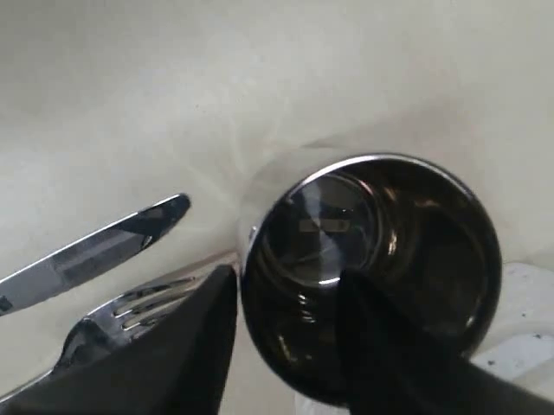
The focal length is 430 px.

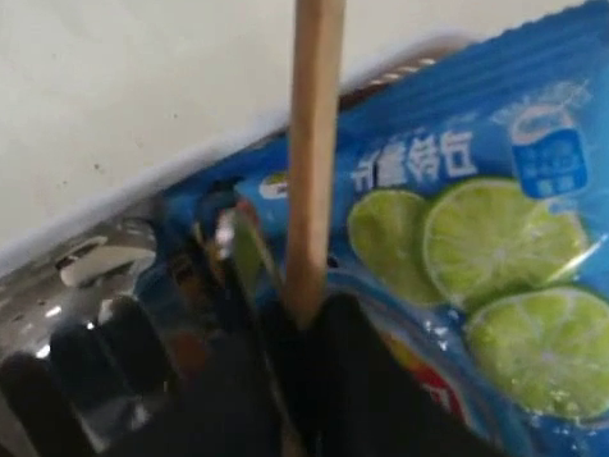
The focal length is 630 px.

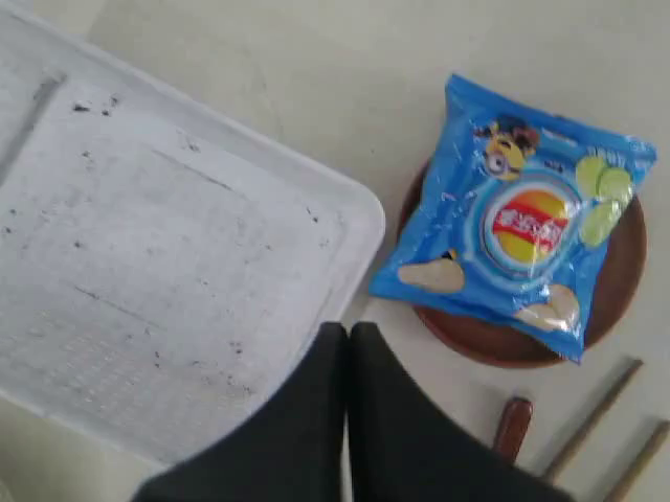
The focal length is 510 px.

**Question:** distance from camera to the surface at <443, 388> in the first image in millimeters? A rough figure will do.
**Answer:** 62 mm.

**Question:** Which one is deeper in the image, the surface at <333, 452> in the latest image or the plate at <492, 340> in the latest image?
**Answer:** The plate at <492, 340> in the latest image.

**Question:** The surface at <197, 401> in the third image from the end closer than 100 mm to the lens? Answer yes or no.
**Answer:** Yes.

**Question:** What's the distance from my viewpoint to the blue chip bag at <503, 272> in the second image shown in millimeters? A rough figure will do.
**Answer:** 107 mm.

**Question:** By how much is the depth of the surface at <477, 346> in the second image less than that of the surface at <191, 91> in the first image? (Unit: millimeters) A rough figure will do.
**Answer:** 57 mm.

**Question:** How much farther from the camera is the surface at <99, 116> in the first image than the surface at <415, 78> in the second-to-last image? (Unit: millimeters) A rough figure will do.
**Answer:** 61 mm.

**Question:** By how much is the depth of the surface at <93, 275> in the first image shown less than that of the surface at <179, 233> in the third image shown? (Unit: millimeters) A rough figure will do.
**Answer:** 131 mm.

